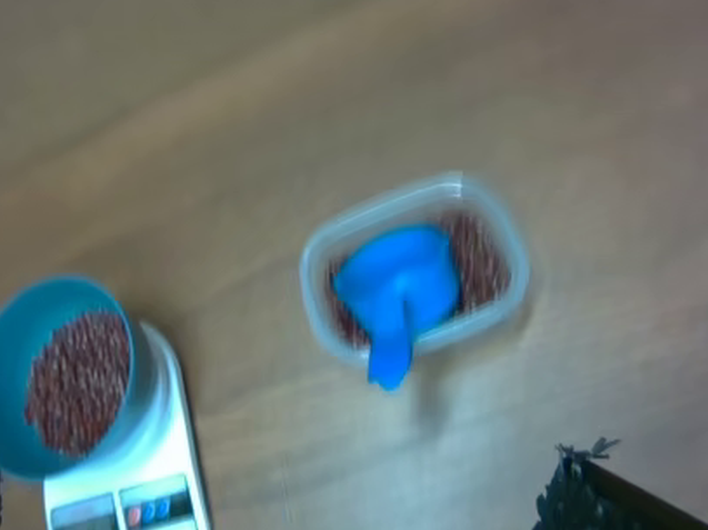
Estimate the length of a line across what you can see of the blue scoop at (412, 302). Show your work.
Actual span ≈ 7.6 cm
Edge pixels: (359, 323), (458, 285)
Span in pixels = √((458 − 359)² + (323 − 285)²) = 106 px
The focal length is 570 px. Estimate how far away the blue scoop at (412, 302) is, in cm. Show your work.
Depth = focal length × actual span / span in pixels = 570 × 7.6 / 106 = 40.9 cm
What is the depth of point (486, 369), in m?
0.444
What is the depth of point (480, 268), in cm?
43.0
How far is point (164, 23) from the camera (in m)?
0.574
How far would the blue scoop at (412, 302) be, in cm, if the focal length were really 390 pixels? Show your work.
Depth = focal length × actual span / span in pixels = 390 × 7.6 / 106 = 28.0 cm
